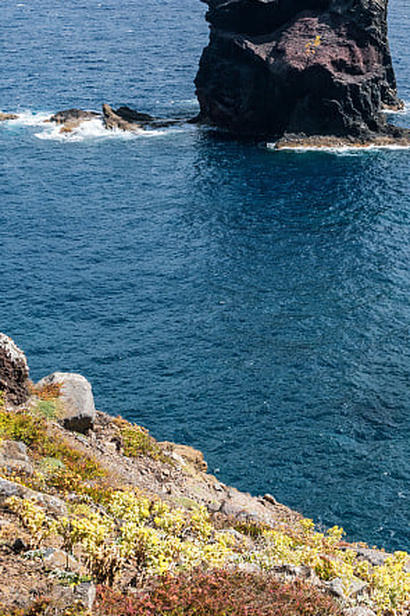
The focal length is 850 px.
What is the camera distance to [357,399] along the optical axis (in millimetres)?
59265

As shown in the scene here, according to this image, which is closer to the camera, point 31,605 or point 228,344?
point 31,605

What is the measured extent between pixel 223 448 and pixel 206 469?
254 inches

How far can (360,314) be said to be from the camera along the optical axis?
6875cm

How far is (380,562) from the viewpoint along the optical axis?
3270 centimetres

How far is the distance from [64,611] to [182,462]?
26105mm

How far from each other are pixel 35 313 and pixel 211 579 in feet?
167

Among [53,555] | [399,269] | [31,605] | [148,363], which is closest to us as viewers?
[31,605]

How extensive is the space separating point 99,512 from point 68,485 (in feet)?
8.59

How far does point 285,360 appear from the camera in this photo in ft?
208

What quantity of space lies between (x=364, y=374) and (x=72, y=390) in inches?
1091

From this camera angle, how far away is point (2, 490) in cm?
2561

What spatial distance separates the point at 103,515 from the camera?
2708cm

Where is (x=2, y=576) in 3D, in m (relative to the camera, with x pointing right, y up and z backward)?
(-4.60, -6.08, -20.33)

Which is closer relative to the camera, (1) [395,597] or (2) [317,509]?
(1) [395,597]

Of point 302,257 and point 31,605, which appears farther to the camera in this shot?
point 302,257

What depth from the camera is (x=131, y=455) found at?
39.9 meters

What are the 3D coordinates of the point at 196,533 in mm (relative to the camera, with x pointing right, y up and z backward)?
(-225, -6808, -26585)

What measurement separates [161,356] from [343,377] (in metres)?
13.6

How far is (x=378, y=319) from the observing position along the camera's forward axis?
68.1 metres

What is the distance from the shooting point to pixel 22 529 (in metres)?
23.3

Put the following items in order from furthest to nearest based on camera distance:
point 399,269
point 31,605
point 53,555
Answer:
1. point 399,269
2. point 53,555
3. point 31,605

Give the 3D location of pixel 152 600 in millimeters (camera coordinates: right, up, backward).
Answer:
(-1108, -6233, -18965)
